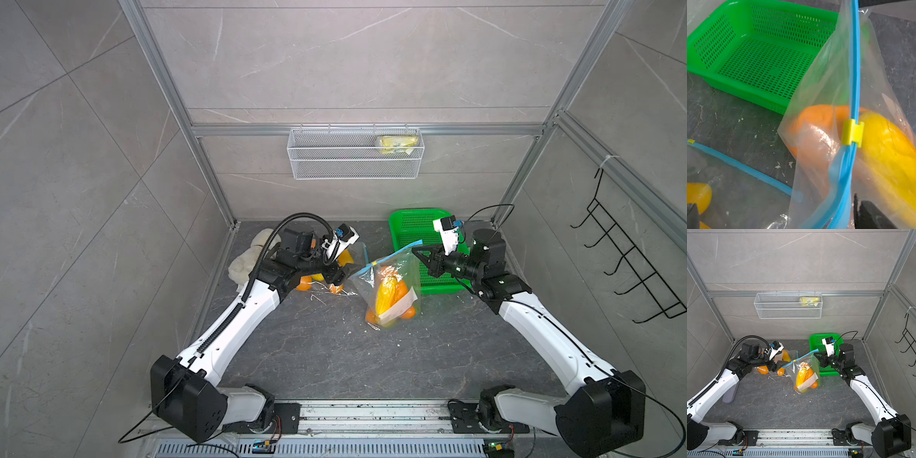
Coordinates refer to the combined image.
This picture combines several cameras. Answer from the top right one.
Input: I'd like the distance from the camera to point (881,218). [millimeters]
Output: 88 millimeters
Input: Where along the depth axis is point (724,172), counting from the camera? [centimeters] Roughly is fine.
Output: 38 centimeters
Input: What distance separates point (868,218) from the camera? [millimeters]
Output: 92 millimeters
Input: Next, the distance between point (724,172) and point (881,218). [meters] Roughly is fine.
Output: 0.34 meters
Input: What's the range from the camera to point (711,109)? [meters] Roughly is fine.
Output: 0.46 meters
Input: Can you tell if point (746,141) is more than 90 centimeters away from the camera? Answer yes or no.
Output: no
